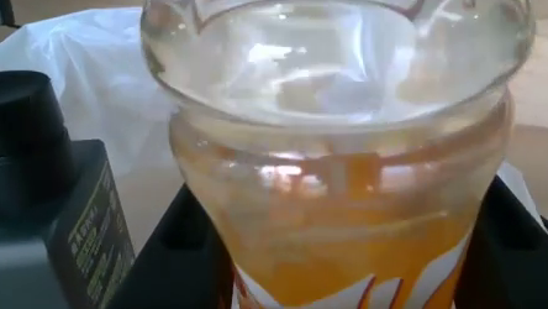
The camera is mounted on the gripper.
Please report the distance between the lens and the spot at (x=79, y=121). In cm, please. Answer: 20.0 cm.
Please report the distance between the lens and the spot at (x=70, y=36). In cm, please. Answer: 18.6 cm.
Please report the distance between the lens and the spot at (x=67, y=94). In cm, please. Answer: 19.2 cm.
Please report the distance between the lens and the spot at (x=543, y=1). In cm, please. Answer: 31.7 cm.
